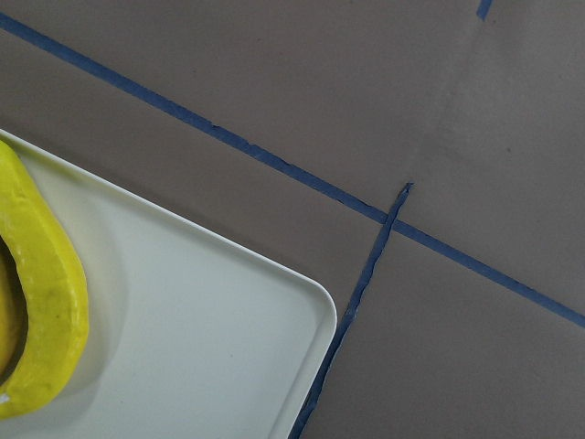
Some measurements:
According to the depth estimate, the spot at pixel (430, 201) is 14.5 in from the camera.
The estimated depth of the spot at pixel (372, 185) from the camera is 14.1 in.
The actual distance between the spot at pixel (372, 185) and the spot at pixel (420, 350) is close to 5.8 in.
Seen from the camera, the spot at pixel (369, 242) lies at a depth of 14.0 in.
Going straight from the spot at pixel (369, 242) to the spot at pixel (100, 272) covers 8.3 in.
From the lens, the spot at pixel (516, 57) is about 15.3 in away.
